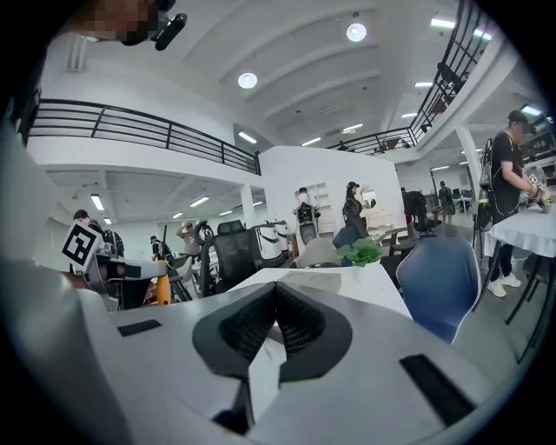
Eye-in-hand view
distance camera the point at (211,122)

approx. 3.12 meters

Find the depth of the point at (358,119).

approx. 5.03 meters

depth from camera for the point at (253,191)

approx. 4.74 meters

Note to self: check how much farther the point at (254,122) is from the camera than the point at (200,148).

approx. 1.89 meters

